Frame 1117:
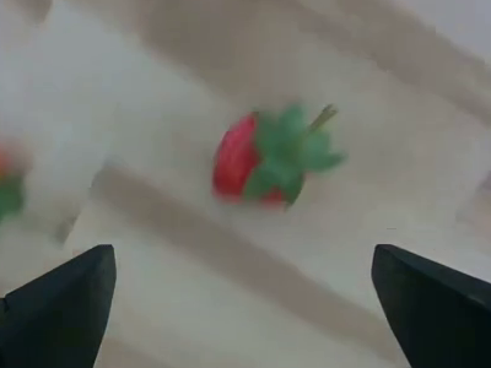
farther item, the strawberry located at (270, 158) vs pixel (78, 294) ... The strawberry located at (270, 158).
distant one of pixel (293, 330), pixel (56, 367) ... Pixel (293, 330).
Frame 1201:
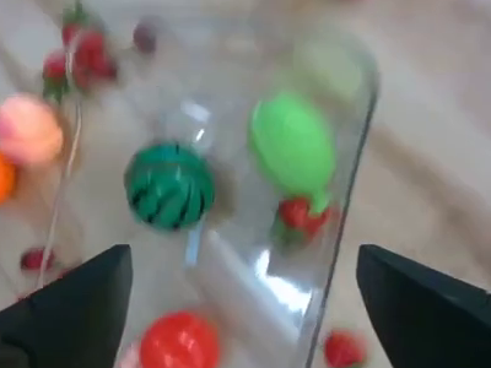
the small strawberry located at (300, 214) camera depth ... 254 millimeters.
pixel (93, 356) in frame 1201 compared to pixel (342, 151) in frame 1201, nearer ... Pixel (93, 356) in frame 1201.
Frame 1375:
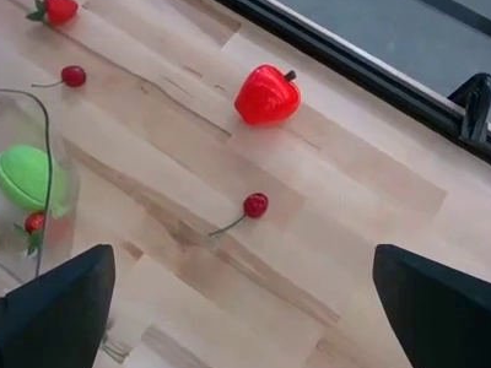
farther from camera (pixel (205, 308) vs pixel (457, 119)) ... Pixel (457, 119).
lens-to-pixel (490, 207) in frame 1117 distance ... 156 millimeters.
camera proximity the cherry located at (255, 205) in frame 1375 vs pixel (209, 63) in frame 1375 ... The cherry located at (255, 205) in frame 1375.
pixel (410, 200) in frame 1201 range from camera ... 272 millimeters.
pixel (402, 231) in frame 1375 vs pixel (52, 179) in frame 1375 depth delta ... 52 millimeters.
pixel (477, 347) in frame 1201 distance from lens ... 68 millimeters.
